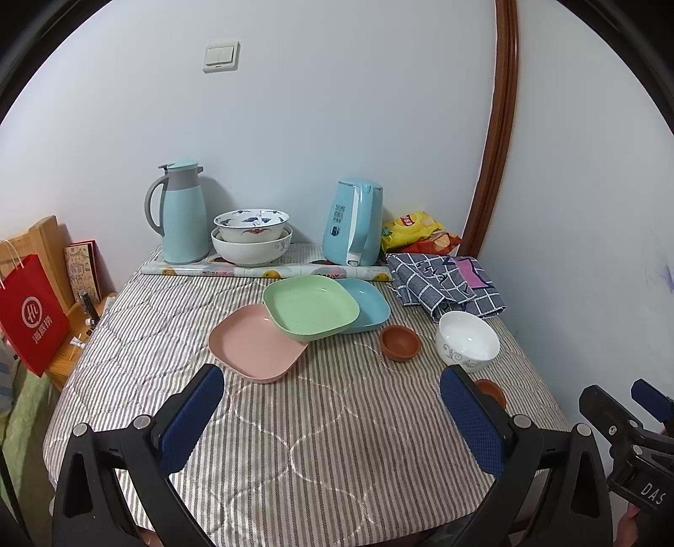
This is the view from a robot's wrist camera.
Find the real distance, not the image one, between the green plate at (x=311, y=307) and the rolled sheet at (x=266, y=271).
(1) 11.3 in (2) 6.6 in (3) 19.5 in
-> (2)
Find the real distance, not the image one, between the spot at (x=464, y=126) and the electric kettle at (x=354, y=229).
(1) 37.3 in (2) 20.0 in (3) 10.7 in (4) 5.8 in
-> (2)
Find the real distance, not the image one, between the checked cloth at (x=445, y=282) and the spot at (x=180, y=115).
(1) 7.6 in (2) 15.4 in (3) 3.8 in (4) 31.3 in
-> (4)
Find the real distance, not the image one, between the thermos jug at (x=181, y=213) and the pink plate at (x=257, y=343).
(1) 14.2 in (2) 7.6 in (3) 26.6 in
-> (1)
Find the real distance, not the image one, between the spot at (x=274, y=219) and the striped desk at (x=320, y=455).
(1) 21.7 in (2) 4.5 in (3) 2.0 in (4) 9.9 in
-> (1)
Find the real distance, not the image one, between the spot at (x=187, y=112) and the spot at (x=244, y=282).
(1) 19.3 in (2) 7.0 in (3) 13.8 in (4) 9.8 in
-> (1)
